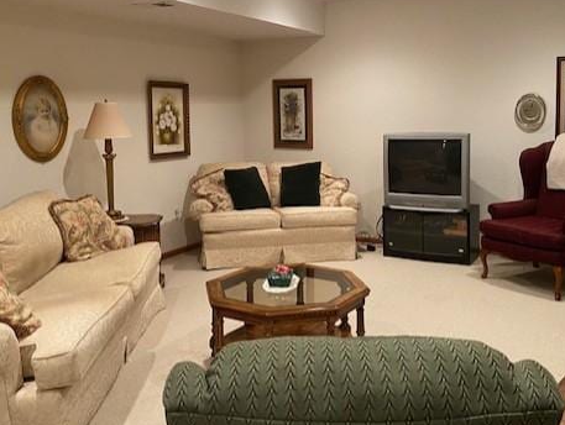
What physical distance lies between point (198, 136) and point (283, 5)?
1.62m

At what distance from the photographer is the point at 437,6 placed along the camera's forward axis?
5600 mm

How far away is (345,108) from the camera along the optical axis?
20.5ft

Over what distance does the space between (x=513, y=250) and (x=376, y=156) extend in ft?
6.55

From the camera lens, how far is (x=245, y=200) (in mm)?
5661

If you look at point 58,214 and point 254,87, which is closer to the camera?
point 58,214

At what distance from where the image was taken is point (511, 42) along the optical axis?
531 centimetres

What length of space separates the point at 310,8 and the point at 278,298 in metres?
3.61

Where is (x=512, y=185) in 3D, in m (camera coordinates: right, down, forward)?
(2.11, -0.24, 5.49)

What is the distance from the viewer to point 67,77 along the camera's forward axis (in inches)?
186

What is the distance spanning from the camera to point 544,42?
17.0ft

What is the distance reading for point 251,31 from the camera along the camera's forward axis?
5.86 m

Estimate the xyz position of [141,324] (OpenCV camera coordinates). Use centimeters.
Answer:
(-87, 69, 388)

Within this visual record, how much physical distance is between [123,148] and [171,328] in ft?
6.40

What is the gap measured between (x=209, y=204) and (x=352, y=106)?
1855 mm

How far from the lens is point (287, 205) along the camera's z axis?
5.82 m

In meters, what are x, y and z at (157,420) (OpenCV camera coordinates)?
(-0.57, 0.95, 2.85)

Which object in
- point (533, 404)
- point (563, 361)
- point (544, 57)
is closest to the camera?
point (533, 404)

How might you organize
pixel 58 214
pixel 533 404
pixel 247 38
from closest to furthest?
pixel 533 404, pixel 58 214, pixel 247 38

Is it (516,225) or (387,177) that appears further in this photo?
(387,177)

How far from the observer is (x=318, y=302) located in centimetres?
315

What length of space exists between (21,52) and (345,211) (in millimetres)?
2912

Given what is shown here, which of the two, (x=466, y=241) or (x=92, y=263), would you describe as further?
(x=466, y=241)
